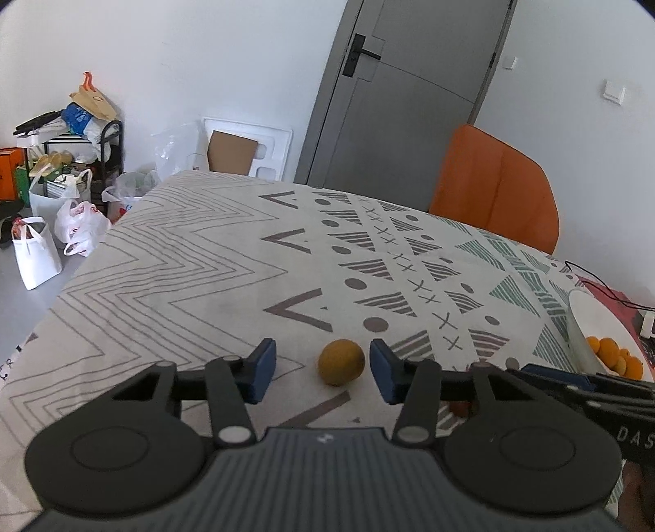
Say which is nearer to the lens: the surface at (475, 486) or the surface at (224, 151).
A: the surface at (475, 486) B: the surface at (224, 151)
A
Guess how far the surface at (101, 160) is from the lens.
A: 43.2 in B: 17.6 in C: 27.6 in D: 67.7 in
A
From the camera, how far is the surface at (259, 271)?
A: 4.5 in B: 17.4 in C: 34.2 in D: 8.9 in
D
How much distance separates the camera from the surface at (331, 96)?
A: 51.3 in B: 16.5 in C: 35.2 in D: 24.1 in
A
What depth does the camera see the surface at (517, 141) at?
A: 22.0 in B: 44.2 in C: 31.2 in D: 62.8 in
B
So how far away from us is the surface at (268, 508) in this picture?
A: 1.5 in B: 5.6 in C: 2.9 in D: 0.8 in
A
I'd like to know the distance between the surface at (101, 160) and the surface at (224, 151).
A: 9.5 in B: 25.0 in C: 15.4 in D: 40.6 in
B
